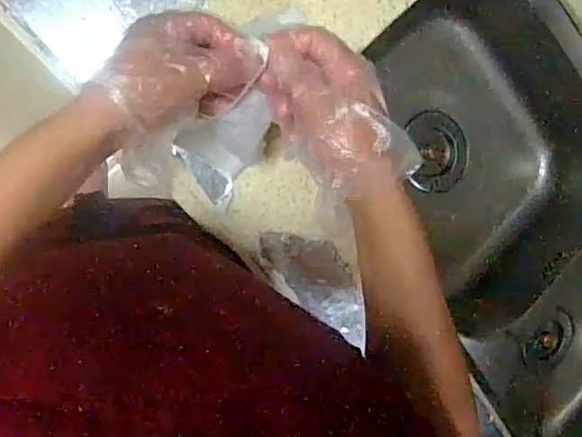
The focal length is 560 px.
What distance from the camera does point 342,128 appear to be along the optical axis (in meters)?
0.33

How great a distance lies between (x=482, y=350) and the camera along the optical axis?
64.2 centimetres

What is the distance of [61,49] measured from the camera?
471 millimetres

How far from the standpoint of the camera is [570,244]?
819 mm

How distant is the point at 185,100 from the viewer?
327 millimetres

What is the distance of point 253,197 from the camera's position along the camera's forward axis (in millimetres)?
520

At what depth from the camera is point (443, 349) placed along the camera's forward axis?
364 millimetres

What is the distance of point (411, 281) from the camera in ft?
1.17
